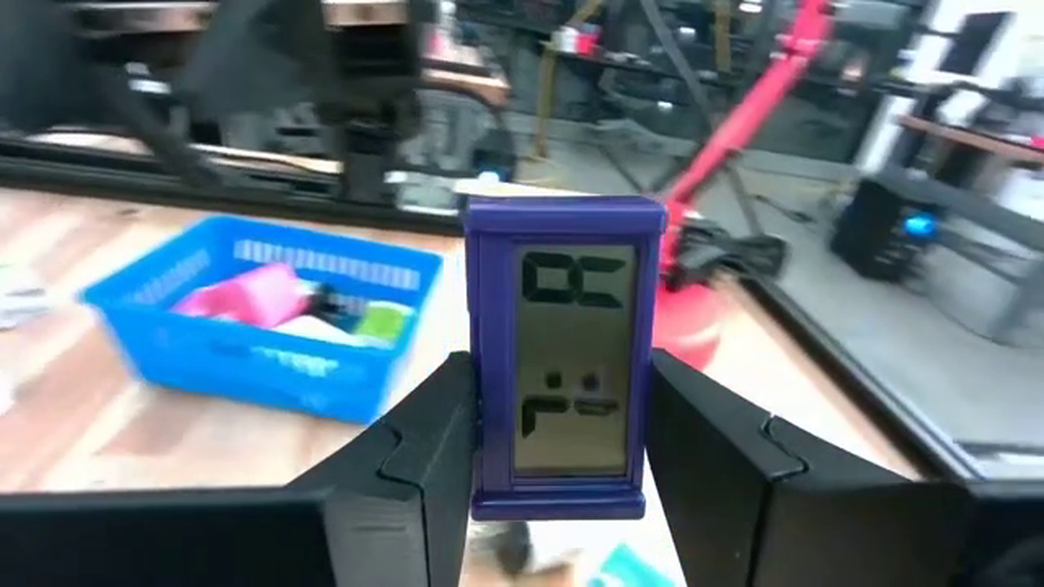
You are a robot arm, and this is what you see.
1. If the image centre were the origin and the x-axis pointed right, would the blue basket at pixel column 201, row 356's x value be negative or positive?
Negative
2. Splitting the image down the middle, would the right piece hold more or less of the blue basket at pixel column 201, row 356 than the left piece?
Less
